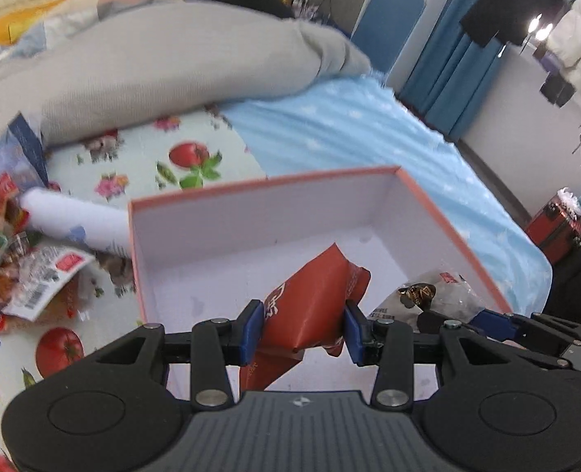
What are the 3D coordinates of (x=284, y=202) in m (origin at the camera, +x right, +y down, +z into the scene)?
(-0.007, -0.038, 0.347)

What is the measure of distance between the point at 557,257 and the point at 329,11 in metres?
2.012

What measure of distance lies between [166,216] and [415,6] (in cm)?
165.3

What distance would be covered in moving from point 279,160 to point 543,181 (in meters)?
2.013

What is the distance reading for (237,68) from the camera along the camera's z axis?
0.551 m

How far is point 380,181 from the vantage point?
38.8 cm

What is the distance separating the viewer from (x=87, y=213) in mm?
303

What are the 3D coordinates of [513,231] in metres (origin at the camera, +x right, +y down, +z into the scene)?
(0.514, -0.011, 0.571)

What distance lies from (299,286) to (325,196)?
0.805 feet

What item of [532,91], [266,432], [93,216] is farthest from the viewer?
[532,91]

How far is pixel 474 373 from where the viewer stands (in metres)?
0.061

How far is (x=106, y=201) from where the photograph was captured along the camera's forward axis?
1.250ft

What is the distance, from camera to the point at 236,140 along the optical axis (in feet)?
1.696

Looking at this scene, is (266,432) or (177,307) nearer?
(266,432)

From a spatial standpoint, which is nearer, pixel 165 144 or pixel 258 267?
pixel 258 267

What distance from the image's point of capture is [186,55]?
522 mm

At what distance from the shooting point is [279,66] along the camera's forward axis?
612 millimetres

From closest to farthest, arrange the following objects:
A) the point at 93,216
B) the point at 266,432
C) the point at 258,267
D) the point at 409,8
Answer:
the point at 266,432
the point at 93,216
the point at 258,267
the point at 409,8

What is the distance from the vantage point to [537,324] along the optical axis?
14.7 cm

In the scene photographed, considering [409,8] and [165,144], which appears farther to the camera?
[409,8]

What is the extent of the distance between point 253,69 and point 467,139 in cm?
205.2

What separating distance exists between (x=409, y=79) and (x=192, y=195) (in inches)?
94.63

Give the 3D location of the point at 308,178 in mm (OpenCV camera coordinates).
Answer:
(20, -63, 334)
